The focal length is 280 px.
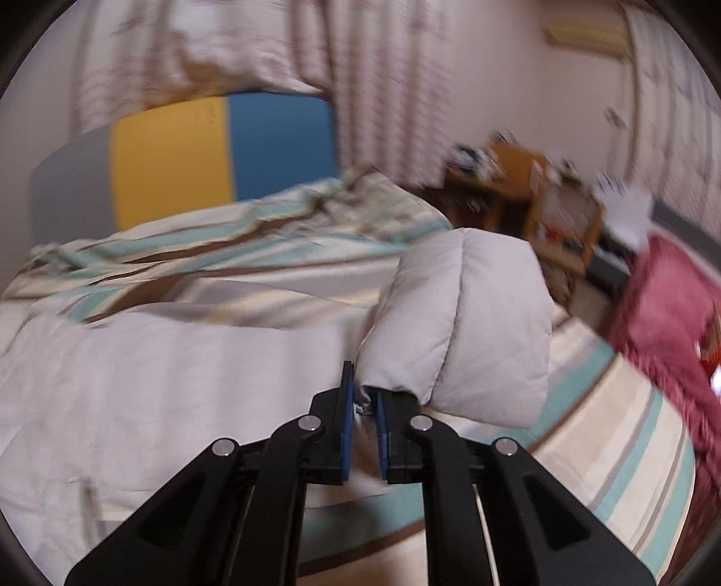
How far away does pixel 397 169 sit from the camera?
3.674ft

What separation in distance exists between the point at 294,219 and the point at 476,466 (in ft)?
2.612

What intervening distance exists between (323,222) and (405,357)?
694 mm

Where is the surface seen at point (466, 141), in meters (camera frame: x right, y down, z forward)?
(0.648, -0.979, 1.408)

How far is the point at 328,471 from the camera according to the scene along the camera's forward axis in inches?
2.49

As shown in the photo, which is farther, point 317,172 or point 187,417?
point 317,172

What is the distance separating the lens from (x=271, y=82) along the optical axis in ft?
2.245

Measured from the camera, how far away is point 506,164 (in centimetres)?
140.0

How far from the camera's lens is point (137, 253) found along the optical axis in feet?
1.845

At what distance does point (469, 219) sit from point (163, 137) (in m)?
1.383

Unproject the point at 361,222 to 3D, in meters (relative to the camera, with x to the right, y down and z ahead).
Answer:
(0.000, -0.212, 0.724)

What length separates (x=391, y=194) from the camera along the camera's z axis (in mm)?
732

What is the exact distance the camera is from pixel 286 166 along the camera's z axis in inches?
31.55

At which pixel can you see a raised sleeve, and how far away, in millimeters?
(464,324), 107 millimeters

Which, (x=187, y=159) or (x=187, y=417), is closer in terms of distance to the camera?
(x=187, y=417)

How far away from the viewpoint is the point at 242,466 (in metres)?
0.062

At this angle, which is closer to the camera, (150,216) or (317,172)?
(150,216)

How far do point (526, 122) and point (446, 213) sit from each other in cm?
121.1
